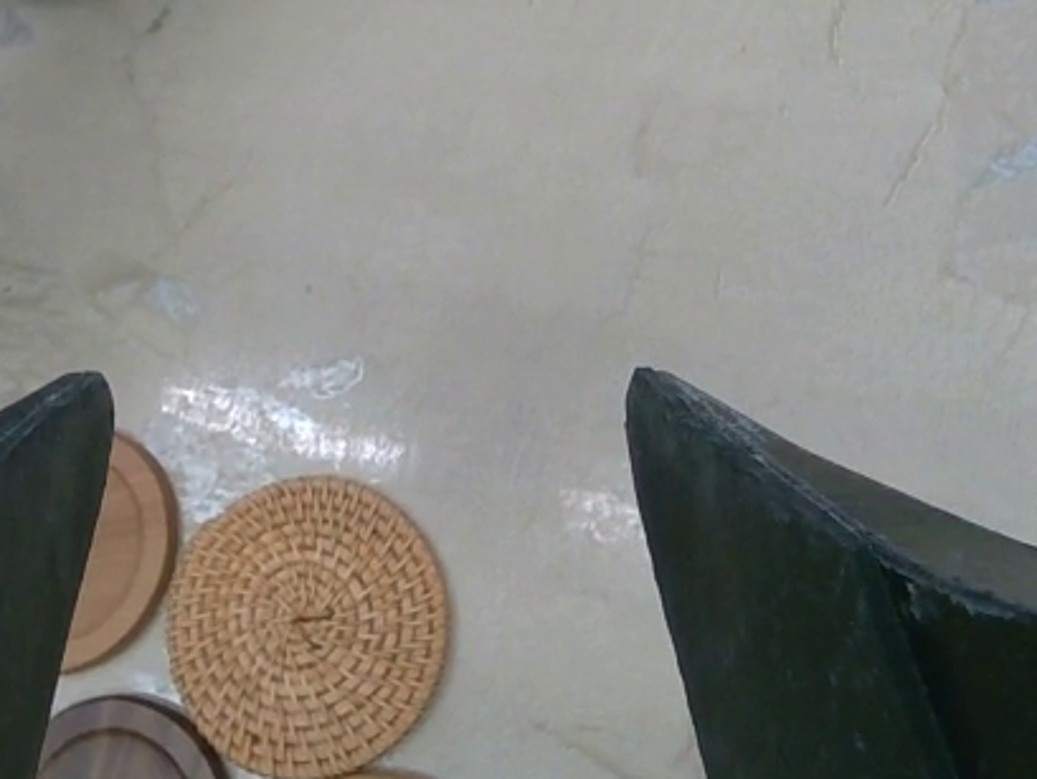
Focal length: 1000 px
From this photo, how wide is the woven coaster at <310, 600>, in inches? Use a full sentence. The real-world width of the woven coaster at <310, 600> is close to 3.8 inches.
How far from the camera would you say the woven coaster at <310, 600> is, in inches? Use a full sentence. Seen from the camera, the woven coaster at <310, 600> lies at a depth of 13.3 inches.
